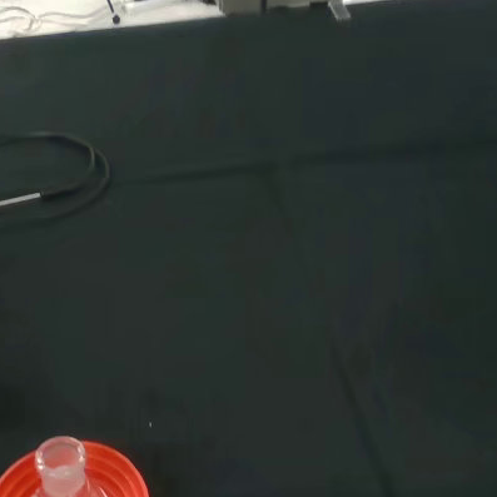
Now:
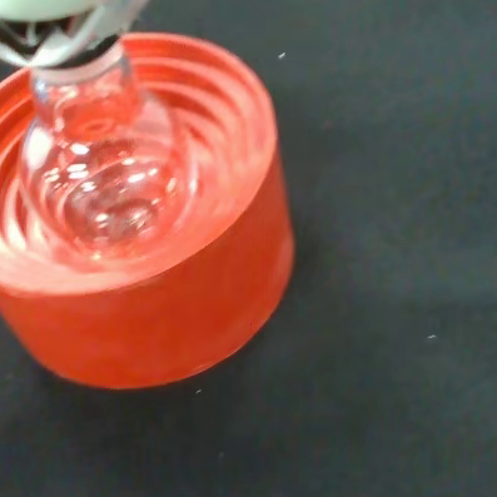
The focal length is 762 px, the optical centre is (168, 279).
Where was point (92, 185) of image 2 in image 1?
out of view
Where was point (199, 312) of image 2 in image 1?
out of view
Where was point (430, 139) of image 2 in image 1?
[224, 489]
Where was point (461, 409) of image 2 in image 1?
out of view
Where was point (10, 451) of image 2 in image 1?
out of view
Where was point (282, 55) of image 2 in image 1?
[150, 427]
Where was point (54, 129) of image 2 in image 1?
out of view
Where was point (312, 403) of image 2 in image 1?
out of view
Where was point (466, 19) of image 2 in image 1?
[244, 414]
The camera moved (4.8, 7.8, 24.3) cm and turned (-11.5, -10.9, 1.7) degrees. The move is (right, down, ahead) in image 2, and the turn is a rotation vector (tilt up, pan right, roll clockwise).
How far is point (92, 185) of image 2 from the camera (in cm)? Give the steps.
Match in image 1: out of view, so can't triangulate
Estimated depth ≈ 20.2 cm
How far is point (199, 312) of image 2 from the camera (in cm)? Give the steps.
Match in image 1: out of view, so can't triangulate
Estimated depth ≈ 19.4 cm
